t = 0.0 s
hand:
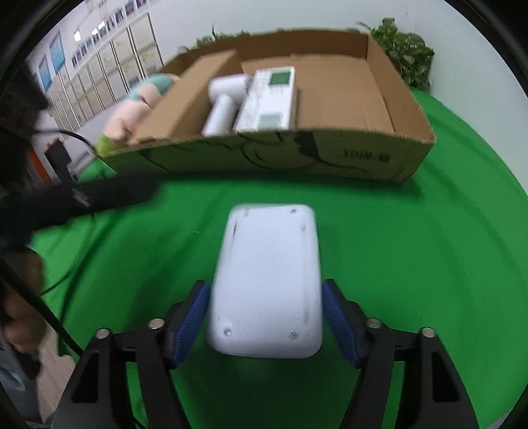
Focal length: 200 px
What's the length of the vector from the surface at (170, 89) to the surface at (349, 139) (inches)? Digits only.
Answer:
11.8
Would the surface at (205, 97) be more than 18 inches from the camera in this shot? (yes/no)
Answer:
No.
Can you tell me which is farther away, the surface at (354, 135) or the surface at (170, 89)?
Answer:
surface at (170, 89)
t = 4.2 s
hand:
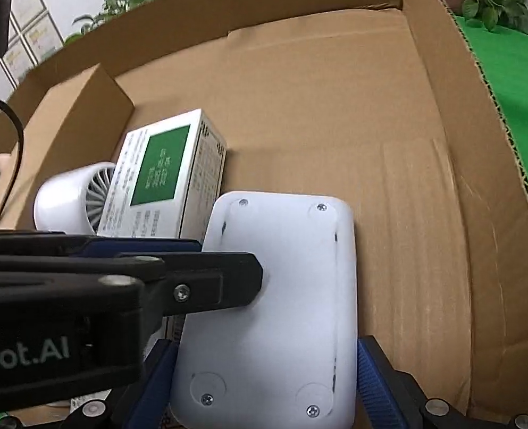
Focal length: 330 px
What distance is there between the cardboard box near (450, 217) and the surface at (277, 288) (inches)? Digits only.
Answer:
3.9
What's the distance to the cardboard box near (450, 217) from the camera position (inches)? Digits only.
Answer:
5.9
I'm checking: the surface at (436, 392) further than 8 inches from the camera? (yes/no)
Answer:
No.
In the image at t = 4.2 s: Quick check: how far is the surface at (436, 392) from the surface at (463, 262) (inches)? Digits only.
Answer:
2.5
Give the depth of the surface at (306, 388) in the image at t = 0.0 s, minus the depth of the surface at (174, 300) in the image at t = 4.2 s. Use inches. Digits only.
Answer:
0.9
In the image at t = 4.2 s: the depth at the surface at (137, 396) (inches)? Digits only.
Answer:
2.9
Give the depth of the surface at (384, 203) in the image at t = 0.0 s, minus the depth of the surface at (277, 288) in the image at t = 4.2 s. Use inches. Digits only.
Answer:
2.3
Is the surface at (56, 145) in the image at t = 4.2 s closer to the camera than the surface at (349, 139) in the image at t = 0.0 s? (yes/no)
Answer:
No.
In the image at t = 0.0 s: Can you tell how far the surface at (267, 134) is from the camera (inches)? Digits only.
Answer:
5.9
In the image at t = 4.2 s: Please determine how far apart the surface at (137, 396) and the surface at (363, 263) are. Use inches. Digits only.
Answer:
4.7
